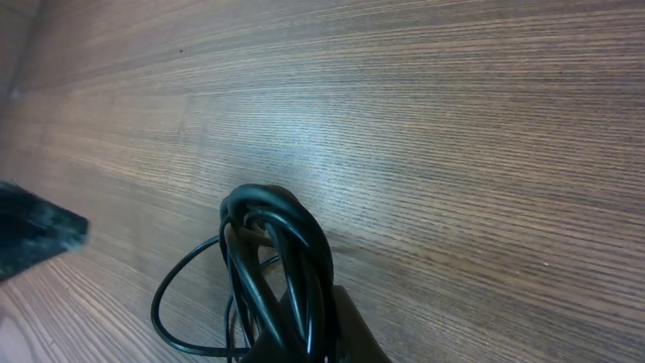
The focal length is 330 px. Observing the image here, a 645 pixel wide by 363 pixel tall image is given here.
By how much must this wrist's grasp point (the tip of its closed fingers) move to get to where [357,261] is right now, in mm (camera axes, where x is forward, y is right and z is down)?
(110, 24, 16)

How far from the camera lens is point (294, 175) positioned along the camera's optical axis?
0.244 meters

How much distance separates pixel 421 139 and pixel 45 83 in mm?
677

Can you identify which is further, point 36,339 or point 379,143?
point 36,339

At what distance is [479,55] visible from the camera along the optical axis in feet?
0.632

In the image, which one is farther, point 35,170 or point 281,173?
point 35,170

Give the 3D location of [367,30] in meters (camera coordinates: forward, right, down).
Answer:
(0.238, 0.035, -0.109)

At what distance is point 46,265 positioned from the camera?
1.392 ft

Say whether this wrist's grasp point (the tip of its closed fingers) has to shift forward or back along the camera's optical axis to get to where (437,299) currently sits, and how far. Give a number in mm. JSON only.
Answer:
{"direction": "forward", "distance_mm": 82}

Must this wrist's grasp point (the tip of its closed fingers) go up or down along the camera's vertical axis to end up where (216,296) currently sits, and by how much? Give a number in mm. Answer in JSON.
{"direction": "down", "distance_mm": 58}

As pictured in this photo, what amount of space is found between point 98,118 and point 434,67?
1.427ft

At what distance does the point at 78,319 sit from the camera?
358 millimetres

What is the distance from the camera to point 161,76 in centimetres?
37.3

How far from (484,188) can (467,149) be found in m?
0.024

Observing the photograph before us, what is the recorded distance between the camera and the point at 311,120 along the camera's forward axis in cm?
24.7

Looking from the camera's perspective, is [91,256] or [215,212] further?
[91,256]

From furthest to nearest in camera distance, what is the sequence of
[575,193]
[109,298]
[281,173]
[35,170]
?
[35,170]
[109,298]
[281,173]
[575,193]

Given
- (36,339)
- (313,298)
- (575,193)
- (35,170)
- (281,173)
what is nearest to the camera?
(313,298)

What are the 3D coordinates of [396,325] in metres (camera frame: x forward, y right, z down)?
(0.185, 0.044, 0.082)

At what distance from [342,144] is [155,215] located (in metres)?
0.211

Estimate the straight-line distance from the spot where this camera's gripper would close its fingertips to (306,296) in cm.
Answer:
1.4

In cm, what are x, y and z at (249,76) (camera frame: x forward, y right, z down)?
(29.4, -6.3, -9.4)

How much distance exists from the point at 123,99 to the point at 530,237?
449 mm

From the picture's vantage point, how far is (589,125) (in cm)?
15.8

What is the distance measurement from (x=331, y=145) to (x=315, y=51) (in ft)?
0.270

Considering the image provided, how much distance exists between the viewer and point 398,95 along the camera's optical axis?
21.4 centimetres

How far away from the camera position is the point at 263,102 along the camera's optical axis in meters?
0.278
